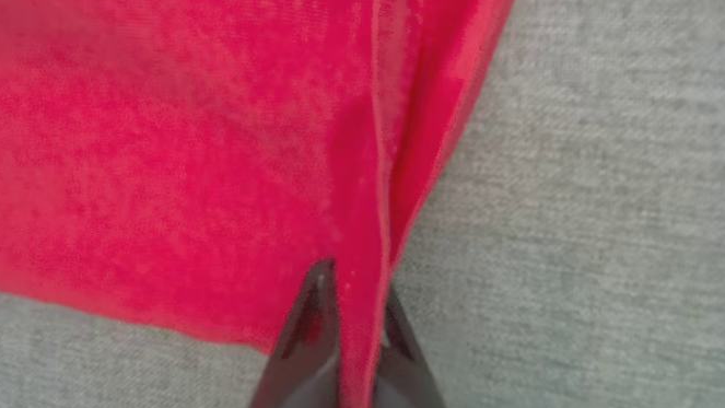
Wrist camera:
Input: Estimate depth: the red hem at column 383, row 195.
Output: It's roughly 9.0 cm from the lens.
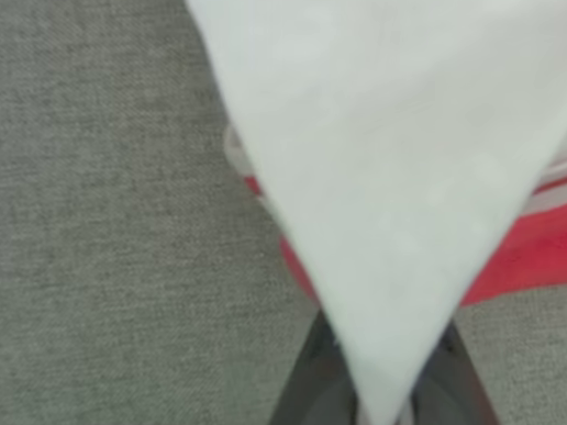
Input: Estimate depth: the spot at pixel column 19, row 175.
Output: It's roughly 13.1 cm from the lens.
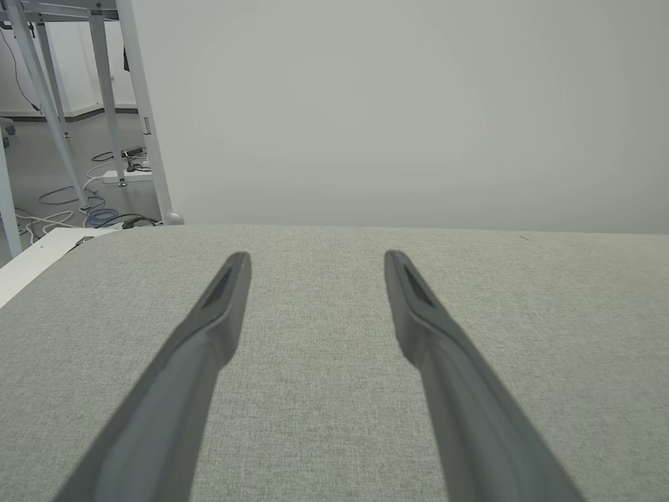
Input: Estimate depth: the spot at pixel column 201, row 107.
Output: It's roughly 62.3 cm from the lens.
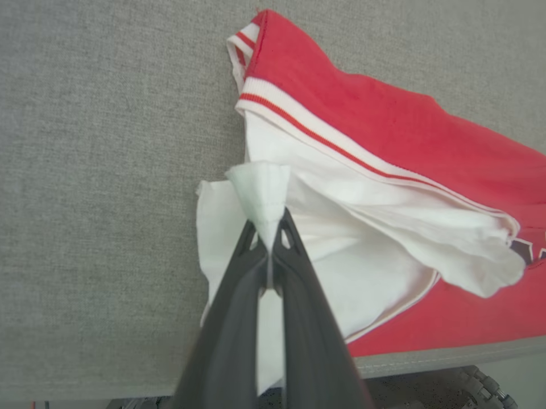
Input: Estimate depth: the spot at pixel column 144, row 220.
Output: It's roughly 13.4 cm from the lens.
